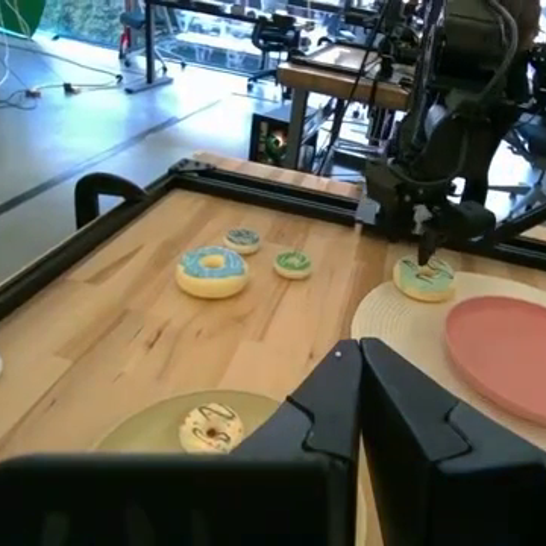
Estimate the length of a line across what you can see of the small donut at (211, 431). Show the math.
Actual size: about 4.9 cm
Edges: (179, 427), (243, 427)
Size in the image = 243 - 179 = 64 px
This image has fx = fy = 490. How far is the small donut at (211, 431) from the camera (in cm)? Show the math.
Depth = focal length * actual size / size in the image = 490 * 4.9 / 64 = 37.5 cm
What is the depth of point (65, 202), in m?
2.49
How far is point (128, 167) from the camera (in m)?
3.00
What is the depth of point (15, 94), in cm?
381.6
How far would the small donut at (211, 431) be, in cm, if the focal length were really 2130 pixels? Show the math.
Depth = focal length * actual size / size in the image = 2130 * 4.9 / 64 = 163.1 cm
